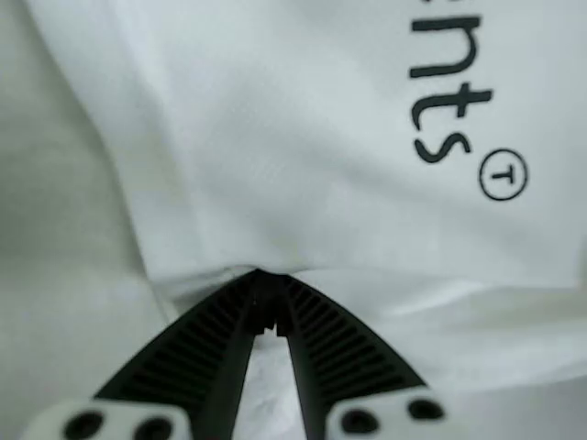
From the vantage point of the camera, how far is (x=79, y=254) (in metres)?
0.110

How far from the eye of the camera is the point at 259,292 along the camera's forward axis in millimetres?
141

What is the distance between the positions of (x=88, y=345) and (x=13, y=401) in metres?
0.038

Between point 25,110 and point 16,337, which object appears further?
point 16,337

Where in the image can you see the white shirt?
(303, 137)

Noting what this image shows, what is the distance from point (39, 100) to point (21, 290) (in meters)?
0.057

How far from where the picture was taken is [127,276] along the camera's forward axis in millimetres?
113

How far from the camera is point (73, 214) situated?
0.344 ft

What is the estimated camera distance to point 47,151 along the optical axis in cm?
9.7

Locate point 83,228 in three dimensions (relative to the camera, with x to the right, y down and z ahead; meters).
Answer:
(-0.054, 0.002, 0.107)

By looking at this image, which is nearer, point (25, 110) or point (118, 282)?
point (25, 110)

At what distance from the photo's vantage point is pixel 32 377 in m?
0.133

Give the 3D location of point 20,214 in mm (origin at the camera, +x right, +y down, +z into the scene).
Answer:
(-68, -1, 103)

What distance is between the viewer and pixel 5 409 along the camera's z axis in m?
0.141

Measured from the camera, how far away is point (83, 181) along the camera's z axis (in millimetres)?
101

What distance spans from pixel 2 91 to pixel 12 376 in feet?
0.308

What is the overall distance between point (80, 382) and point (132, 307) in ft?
0.139

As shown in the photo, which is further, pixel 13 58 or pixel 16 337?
pixel 16 337
